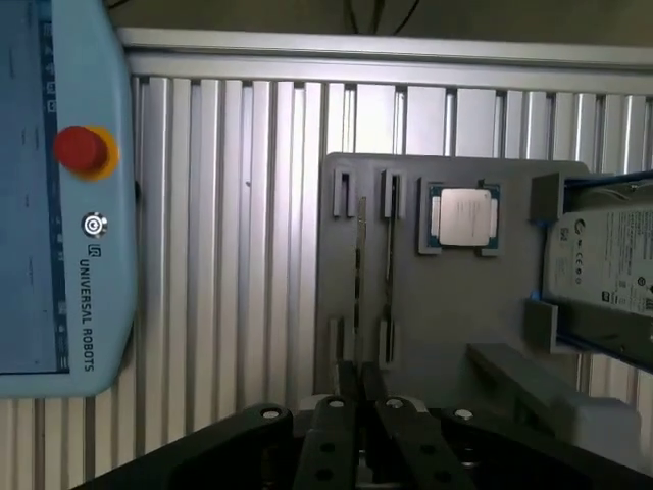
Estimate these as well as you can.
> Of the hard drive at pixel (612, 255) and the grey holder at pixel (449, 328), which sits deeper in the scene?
the grey holder
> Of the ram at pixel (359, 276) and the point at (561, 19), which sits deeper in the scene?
the point at (561, 19)
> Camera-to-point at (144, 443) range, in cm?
around 31.9 cm
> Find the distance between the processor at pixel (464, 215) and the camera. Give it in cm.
around 29.5 cm
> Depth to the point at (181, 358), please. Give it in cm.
around 31.6 cm
